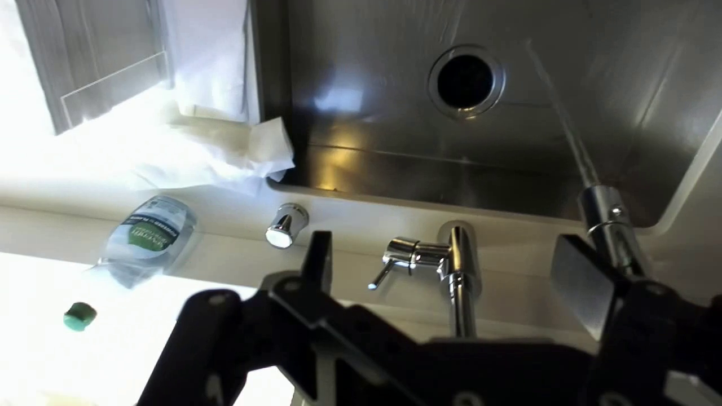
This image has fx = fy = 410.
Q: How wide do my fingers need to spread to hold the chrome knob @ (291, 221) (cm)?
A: 4.3 centimetres
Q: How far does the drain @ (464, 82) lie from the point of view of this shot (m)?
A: I'd estimate 0.661 metres.
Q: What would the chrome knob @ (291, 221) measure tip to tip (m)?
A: Around 0.073 metres, longest side.
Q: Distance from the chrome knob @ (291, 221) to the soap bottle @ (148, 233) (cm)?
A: 19.3 centimetres
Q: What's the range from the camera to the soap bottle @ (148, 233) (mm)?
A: Roughly 564 millimetres.
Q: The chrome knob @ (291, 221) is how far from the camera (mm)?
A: Estimated at 594 millimetres.
